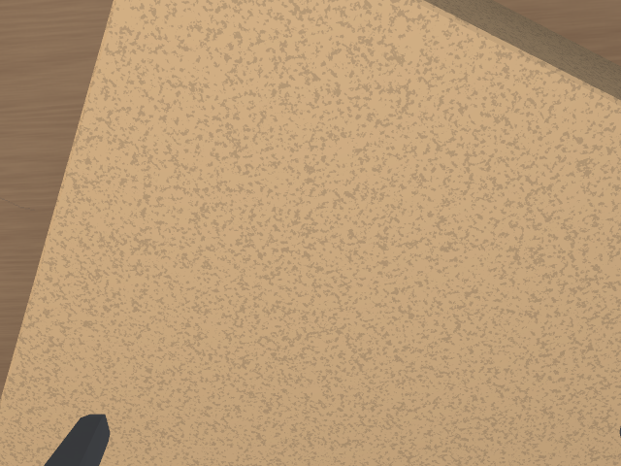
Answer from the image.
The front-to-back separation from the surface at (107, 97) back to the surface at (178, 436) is 44 mm.
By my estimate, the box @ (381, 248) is 142 mm from the camera.
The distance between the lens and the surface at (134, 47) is 126 mm.
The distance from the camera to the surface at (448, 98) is 125 mm.
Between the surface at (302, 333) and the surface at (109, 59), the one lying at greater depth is the surface at (302, 333).
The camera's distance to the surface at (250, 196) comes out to 139 mm.
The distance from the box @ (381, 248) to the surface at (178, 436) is 77 mm.
